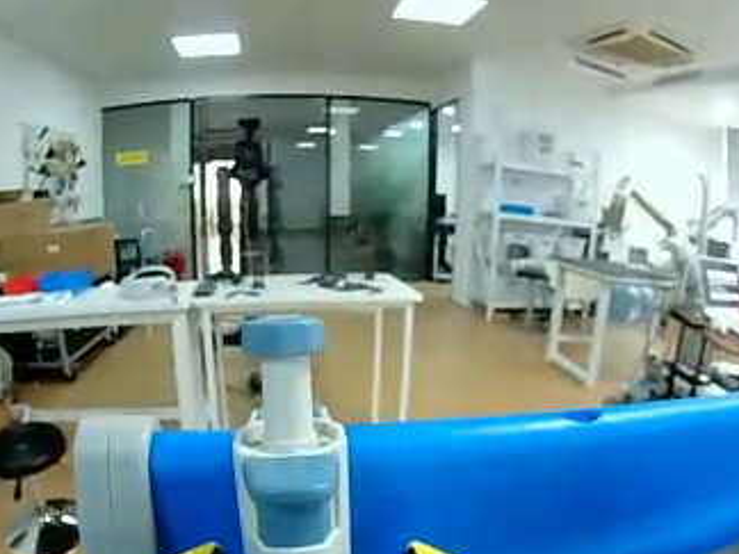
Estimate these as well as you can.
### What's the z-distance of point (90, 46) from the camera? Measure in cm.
354.4 cm, roughly.

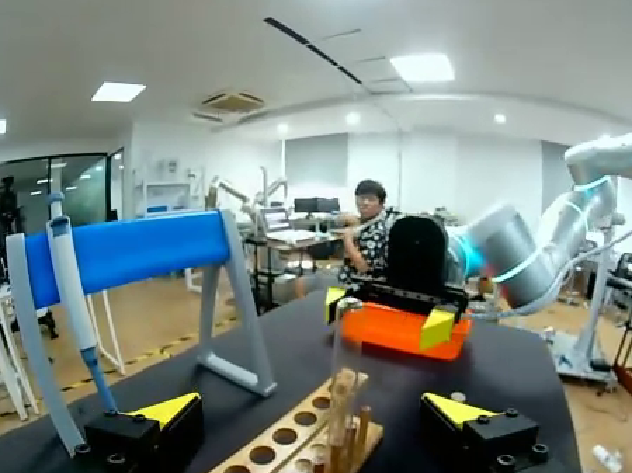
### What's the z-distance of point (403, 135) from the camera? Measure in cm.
512.7 cm, roughly.

